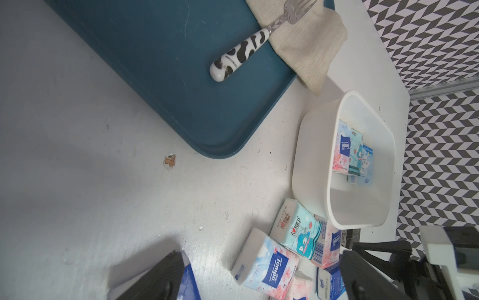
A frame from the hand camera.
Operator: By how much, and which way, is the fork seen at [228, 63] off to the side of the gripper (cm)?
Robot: 2.0 left
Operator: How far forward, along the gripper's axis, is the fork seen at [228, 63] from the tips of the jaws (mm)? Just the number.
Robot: 115
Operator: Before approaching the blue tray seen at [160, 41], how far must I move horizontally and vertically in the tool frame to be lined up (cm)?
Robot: 7.2 left, then 10.6 up
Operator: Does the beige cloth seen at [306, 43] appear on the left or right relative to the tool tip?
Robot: right
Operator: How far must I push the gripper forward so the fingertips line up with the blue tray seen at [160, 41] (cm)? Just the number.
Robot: 9.7
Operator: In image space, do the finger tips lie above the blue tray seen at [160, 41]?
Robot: no
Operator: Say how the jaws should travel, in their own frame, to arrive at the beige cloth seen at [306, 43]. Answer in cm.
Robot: 7.3 right, then 11.4 up, then 19.6 forward
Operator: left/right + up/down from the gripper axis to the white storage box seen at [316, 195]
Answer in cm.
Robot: 8.1 right, then 4.2 down
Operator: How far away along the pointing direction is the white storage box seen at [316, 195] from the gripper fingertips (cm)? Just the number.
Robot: 10.2
